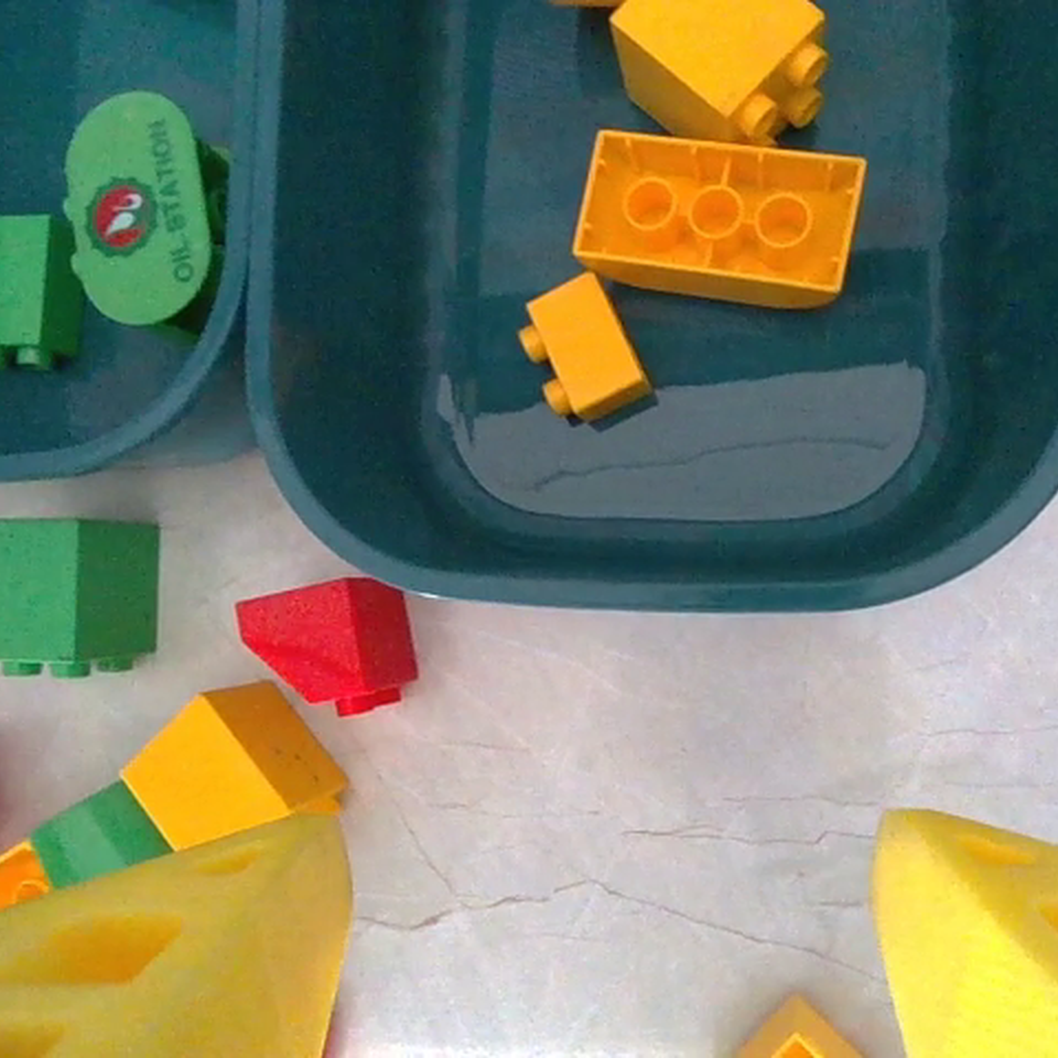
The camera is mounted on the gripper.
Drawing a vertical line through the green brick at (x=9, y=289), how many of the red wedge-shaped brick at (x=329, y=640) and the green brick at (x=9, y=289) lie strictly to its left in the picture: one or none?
None.

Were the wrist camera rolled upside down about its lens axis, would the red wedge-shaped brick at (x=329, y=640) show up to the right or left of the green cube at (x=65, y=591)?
Left.

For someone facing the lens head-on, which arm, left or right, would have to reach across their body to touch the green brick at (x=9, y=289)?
Left.

